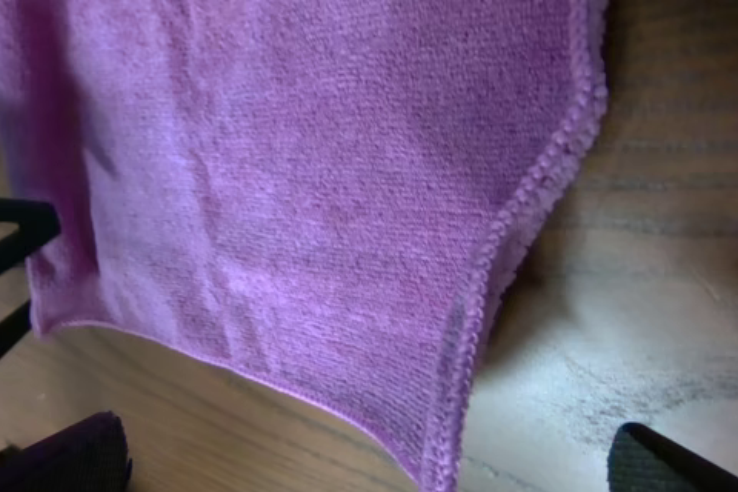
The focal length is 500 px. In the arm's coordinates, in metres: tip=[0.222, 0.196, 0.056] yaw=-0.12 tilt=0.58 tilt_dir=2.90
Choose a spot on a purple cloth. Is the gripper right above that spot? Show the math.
Purple cloth: at (299, 159)
Going straight down, the gripper lands at: (458, 359)
Offset right in the image ≈ -0.072 m
Offset up in the image ≈ 0.043 m
Image right, in the arm's axes = (cos(yaw), sin(yaw)) = (cos(-0.12), sin(-0.12)) = (0.993, -0.120)
Image up, in the arm's axes = (-sin(yaw), cos(yaw)) = (0.120, 0.993)
Move = offset right × image right + offset up × image up = -0.072 × (0.993, -0.120) + 0.043 × (0.120, 0.993) = (-0.066, 0.051) m
Target = tip + move = (0.222, 0.196) + (-0.066, 0.051) = (0.156, 0.247) m
Length of the move = √((-0.066)² + 0.051²) = 0.083 m
Lined up (within 0.02 m)? 0.083 ≥ 0.02, so no
